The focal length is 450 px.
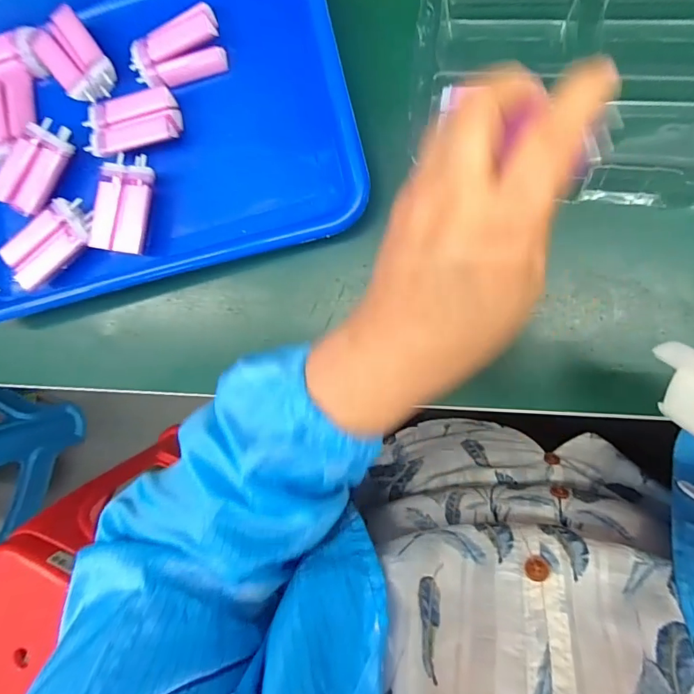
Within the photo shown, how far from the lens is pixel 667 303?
0.256m

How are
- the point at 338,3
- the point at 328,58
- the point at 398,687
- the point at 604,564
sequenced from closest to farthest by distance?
the point at 398,687 < the point at 604,564 < the point at 328,58 < the point at 338,3

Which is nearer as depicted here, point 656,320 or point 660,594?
point 660,594

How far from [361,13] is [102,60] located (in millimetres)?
196

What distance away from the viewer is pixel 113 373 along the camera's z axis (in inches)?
14.56

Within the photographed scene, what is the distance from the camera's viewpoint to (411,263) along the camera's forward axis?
0.188m

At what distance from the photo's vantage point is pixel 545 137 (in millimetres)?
153

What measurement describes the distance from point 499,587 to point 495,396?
17.0cm

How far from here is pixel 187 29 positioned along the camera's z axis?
0.302m

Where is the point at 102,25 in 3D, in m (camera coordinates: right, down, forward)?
(-0.184, -0.246, 0.327)

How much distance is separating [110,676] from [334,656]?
9.5 cm

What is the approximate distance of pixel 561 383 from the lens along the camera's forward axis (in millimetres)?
356

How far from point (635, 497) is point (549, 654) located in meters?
0.193

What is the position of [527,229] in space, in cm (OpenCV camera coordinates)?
(7.1, -4.7, 16.3)

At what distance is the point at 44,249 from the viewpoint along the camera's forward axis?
339mm

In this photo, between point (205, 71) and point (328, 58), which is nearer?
point (328, 58)

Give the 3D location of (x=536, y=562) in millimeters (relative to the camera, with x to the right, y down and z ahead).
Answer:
(102, 110, 242)

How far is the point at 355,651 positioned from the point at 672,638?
139 millimetres

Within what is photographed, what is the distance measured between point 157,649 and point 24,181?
32.9 cm

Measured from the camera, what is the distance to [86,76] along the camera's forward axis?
32.5 cm

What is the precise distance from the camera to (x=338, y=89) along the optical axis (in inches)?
10.66

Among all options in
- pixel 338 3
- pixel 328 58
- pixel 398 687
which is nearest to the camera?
pixel 398 687

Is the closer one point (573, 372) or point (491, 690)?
point (491, 690)
